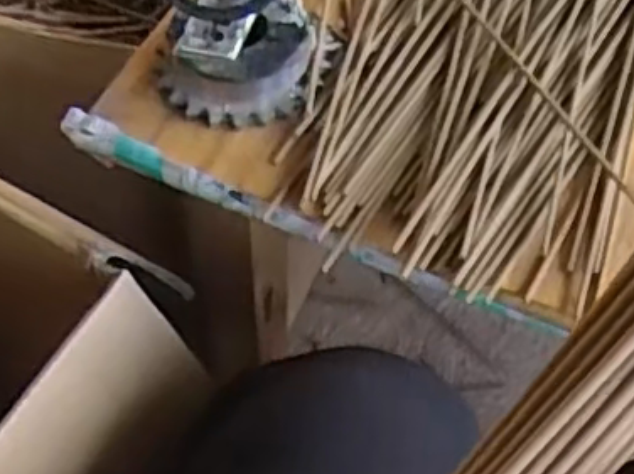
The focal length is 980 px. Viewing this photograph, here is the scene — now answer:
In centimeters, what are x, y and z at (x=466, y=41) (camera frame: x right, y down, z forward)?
(7.6, -9.9, 50.4)

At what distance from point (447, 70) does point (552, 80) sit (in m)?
0.051

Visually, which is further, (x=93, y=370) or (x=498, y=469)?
(x=93, y=370)

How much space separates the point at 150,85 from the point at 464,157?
0.540 ft

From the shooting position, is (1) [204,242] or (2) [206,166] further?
(1) [204,242]

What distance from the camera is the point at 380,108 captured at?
1.593 feet

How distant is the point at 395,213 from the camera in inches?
18.02

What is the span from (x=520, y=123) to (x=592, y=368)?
291 millimetres

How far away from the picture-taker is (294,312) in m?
0.913

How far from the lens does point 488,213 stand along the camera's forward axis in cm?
44.1

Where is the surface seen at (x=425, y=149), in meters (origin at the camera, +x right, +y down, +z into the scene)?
(0.052, -0.041, 0.469)

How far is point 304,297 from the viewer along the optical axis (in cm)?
91.6

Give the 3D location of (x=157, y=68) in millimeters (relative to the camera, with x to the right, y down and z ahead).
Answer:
(-82, -87, 510)

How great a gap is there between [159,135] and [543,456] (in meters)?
0.331

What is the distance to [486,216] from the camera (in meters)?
0.441

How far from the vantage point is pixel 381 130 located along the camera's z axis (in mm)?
478

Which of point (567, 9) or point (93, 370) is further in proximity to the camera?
point (567, 9)

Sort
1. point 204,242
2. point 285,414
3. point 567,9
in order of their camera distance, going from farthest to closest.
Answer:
point 204,242
point 567,9
point 285,414

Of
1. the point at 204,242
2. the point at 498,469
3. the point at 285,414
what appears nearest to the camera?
the point at 498,469

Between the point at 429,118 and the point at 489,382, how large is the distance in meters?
0.463

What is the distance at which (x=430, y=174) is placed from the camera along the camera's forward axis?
0.456 metres

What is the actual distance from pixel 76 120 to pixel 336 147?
13.0 centimetres

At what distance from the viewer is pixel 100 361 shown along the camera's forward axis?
1.518ft
